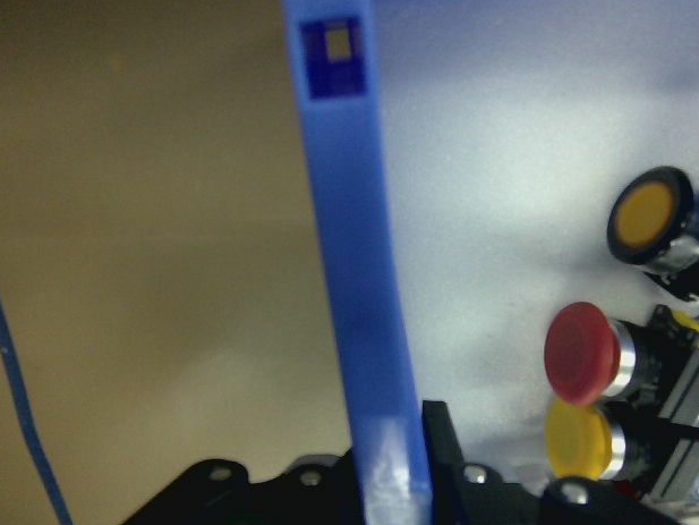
Question: Judging from the image, how far is the point at (x=51, y=299) from the point @ (x=354, y=276)? Roughly is fine.
Answer: 237 millimetres

Question: The point at (x=467, y=125): less than 100 millimetres from camera?
Answer: no

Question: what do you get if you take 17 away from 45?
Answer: 45 minus 17 is 28.

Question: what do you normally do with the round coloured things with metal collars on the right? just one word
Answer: press

Question: More than 200 millimetres between the camera and the point at (x=70, y=466)?
Answer: yes

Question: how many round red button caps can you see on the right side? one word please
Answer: one

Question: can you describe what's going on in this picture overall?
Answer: a long blue strip with a square hole near its top end runs up the middle of the view, with dark gripper parts at the bottom. the background is brownish on the left and pale on the right. some round push buttons with colourful caps sit at the right, and a thin blue cord or strip shows at the left edge.

